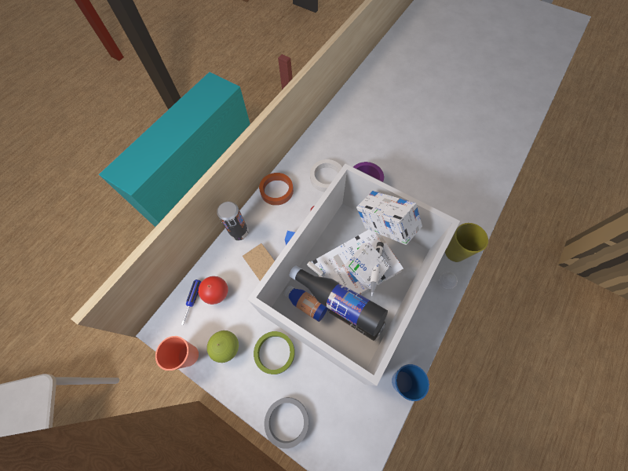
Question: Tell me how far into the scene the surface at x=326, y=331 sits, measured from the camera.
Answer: Measured from the camera, the surface at x=326, y=331 is 79.3 centimetres away.

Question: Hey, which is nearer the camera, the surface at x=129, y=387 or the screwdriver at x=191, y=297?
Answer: Depth-wise, of the surface at x=129, y=387 and the screwdriver at x=191, y=297, the nearer is the screwdriver at x=191, y=297.

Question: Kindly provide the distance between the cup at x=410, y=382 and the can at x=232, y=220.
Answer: The Euclidean distance from the cup at x=410, y=382 to the can at x=232, y=220 measures 56.9 centimetres.

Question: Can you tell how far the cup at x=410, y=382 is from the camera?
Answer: The distance from the camera to the cup at x=410, y=382 is 74.3 centimetres.

